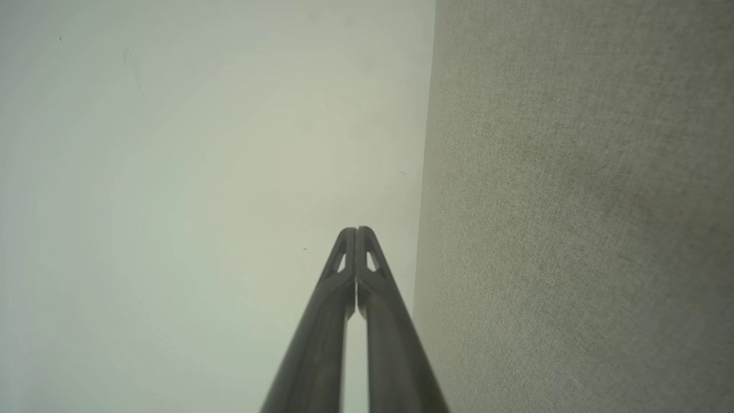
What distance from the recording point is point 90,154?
399 millimetres

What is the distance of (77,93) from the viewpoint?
1.229ft

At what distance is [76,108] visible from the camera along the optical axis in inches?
14.96

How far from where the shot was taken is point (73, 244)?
0.442 meters

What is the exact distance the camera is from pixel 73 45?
356 mm

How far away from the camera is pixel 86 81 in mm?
370
